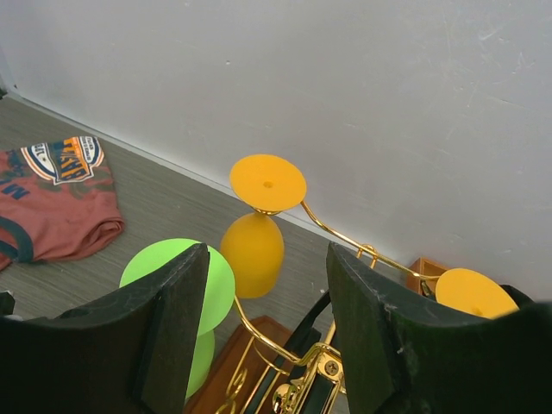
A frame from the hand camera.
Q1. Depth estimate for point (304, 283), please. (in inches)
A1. Approx. 21.9in.

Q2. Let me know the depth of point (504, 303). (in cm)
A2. Approx. 28.8cm.

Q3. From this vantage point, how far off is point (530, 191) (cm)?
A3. Approx. 45.3cm.

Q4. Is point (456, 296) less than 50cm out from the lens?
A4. Yes.

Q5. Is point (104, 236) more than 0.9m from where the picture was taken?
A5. No.

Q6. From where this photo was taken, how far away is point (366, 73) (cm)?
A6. Approx. 42.4cm.

